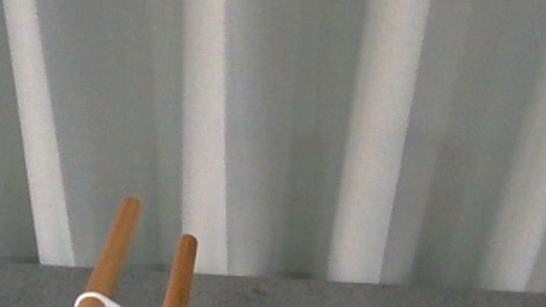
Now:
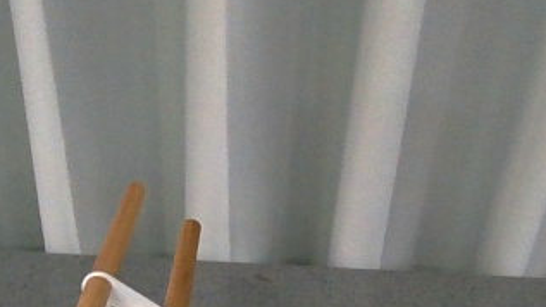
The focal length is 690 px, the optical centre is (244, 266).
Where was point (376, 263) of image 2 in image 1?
[375, 277]
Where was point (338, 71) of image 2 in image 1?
[338, 83]
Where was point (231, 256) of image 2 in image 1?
[228, 269]
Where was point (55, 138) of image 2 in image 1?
[50, 149]
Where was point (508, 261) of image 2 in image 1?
[510, 276]
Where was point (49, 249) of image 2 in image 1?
[43, 261]
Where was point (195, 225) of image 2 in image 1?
[191, 241]
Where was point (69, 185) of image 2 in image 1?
[64, 196]
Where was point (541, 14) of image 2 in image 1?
[545, 27]
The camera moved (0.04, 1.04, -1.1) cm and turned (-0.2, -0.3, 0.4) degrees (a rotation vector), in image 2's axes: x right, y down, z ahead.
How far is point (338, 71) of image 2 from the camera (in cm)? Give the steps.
Same point in image 1: (338, 83)
Lens distortion: small
Without the rotation = (338, 83) rotated by (0.2, 0.3, -0.4) degrees = (340, 80)
Parallax in y = 80 - 71 = 9 px, too small to triangulate
Depth ~ 60.4 cm
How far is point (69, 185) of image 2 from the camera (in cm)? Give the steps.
Same point in image 1: (64, 196)
Lens distortion: small
Without the rotation = (64, 196) rotated by (0.2, 0.3, -0.4) degrees = (67, 195)
Parallax in y = 195 - 185 = 10 px
Pixels from centre = 195 - 266 = -71 px
Depth = (focal length * move down - pixels from centre * move ahead) / parallax = (690 * 1.04 - (-71) * (-1.1)) / 10 = (717.6 - 78.1) / 10 = 639.5 / 10 = 64.0 cm
